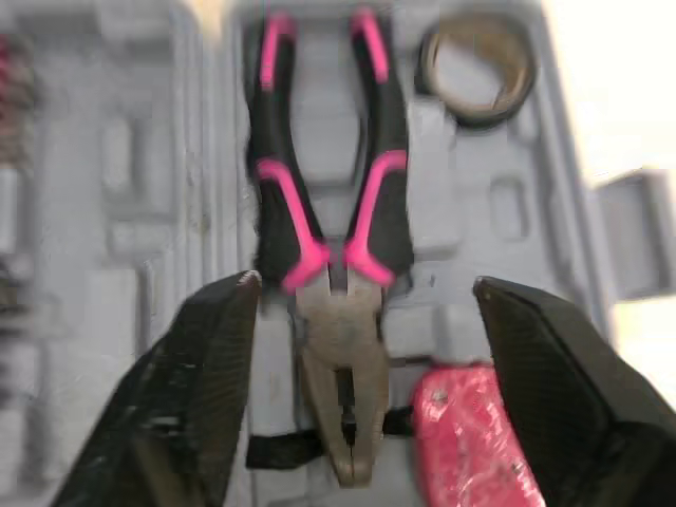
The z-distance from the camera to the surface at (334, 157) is 0.148 m.
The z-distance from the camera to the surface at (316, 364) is 0.125 m.
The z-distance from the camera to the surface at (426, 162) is 0.144 m.
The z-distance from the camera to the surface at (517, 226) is 0.145 m.
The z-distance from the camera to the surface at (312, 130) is 0.149 m.
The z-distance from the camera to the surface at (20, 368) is 0.127 m.
